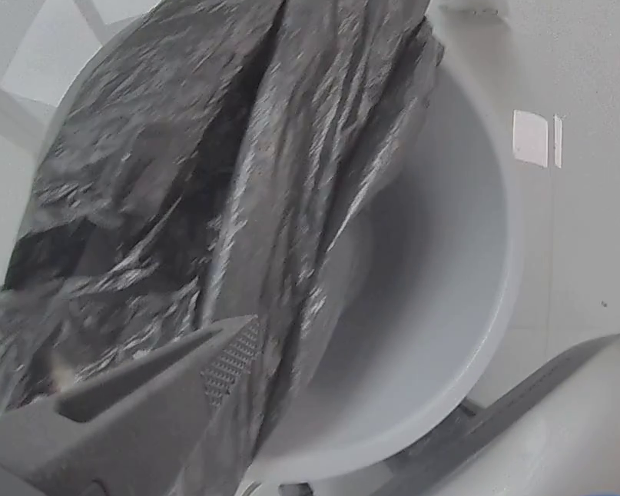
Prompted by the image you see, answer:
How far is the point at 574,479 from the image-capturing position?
18.5 centimetres

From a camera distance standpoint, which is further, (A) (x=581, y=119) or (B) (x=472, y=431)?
(A) (x=581, y=119)

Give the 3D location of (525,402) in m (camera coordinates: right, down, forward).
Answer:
(0.118, 0.098, 0.214)

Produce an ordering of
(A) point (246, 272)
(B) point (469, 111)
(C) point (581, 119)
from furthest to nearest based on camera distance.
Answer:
(C) point (581, 119) → (B) point (469, 111) → (A) point (246, 272)

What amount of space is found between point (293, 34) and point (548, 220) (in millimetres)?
439

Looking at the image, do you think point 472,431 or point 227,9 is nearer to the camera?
point 227,9

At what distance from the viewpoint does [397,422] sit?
0.17 m

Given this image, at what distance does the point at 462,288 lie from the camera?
19.8cm

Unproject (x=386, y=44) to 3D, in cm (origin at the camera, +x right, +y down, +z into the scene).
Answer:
(3.2, -9.2, 16.3)

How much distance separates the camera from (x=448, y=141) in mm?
203

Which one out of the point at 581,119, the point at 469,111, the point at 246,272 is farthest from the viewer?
the point at 581,119

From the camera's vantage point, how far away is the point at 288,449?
0.17 meters

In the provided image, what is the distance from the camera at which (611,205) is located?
449 mm

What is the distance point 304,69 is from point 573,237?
1.516 ft

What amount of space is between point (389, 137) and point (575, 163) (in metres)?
0.44

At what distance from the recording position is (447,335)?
0.630ft

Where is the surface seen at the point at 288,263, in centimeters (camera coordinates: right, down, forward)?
(-0.8, 0.6, 15.7)

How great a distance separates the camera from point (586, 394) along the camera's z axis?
8.05 inches

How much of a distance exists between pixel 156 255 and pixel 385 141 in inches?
3.93

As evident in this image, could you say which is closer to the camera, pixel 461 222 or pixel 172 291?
pixel 172 291

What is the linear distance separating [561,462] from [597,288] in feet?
1.19

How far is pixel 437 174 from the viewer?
0.22m

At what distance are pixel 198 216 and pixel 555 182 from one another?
0.47m
